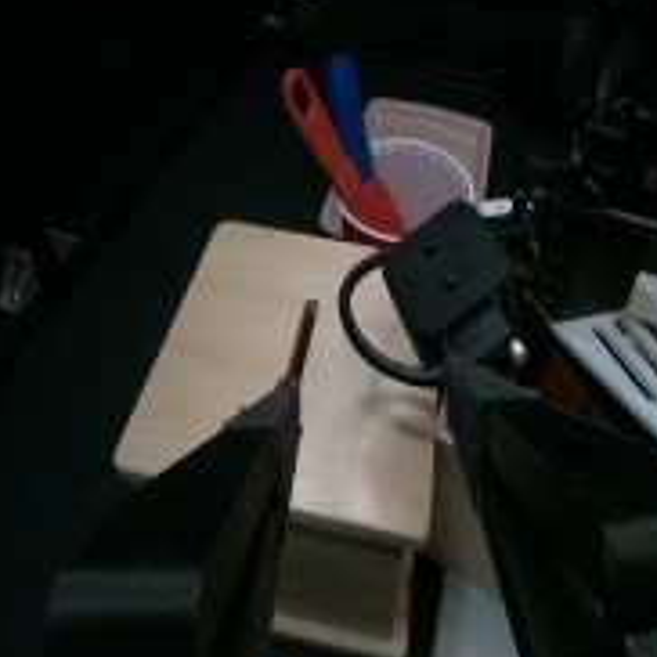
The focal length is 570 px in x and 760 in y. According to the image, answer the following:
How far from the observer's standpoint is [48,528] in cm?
35.0

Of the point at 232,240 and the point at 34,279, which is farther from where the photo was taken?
the point at 34,279

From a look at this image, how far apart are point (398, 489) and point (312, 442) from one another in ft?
0.139

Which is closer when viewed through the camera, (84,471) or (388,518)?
(388,518)

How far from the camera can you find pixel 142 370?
1.367 feet

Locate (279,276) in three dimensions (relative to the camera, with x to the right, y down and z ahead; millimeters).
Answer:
(-27, -22, 322)

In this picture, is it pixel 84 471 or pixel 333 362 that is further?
pixel 84 471

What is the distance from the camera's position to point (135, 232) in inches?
19.68

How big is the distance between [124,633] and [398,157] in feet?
1.193

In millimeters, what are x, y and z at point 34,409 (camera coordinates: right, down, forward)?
(-201, 41, 399)

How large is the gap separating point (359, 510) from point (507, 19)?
0.650 meters

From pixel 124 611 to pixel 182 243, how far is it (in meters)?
0.439

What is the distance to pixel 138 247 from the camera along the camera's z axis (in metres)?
0.489

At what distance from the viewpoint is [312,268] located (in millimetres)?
325

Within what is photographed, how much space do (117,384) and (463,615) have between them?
0.260m

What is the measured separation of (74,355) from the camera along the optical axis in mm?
424

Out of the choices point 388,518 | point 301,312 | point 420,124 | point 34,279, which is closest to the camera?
point 388,518

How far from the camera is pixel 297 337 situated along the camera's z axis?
0.971 feet

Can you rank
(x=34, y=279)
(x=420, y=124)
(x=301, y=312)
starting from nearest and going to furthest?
(x=301, y=312) < (x=34, y=279) < (x=420, y=124)

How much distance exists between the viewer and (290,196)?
0.527 meters

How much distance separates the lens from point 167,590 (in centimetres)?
7.3

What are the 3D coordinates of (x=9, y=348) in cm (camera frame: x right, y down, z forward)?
(-23.1, 1.1, 42.2)
